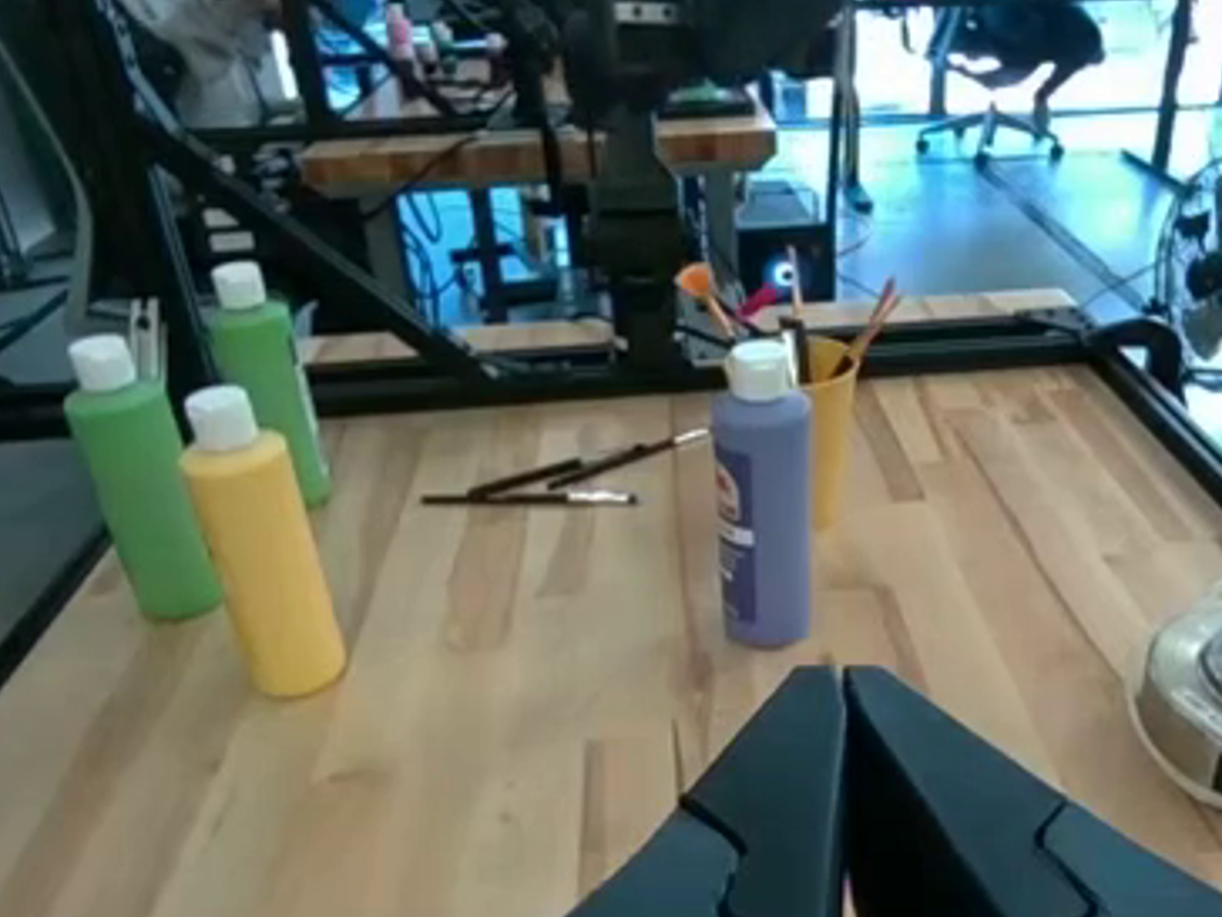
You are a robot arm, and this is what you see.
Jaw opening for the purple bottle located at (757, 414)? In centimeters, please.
Close to 4.6 cm.

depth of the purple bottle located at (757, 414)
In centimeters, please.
It's about 52.7 cm away.

